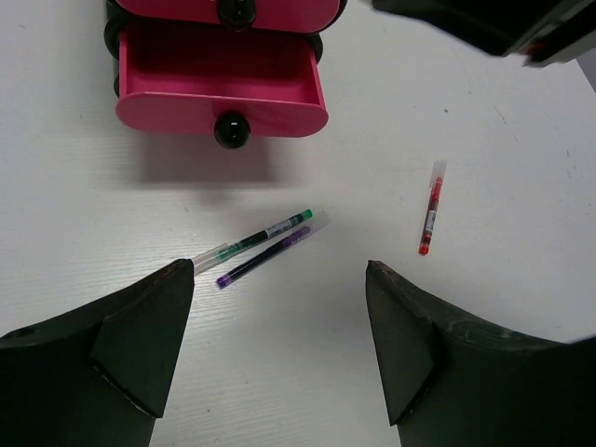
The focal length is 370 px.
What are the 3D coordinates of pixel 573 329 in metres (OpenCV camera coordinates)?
(0.357, 0.129, 0.457)

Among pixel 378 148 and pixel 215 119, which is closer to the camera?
pixel 215 119

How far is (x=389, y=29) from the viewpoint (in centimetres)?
57.3

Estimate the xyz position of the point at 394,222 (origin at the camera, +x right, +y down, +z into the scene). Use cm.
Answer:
(12.3, -0.6, 43.6)

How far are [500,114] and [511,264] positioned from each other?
0.26m

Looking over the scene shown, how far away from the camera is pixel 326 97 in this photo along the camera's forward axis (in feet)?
1.57

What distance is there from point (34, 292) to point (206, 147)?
0.690 feet

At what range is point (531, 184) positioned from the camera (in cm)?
53.5

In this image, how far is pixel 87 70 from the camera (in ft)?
1.28

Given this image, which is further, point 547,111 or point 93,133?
point 547,111

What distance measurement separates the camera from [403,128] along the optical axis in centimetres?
49.9

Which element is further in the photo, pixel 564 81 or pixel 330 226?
pixel 564 81

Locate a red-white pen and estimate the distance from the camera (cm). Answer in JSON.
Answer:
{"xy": [430, 209], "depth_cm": 45.4}

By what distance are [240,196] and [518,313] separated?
1.186 feet

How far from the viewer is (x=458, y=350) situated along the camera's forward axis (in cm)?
6.6

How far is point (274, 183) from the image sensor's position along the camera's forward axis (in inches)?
16.04

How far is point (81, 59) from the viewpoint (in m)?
0.39

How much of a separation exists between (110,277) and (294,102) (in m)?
0.22
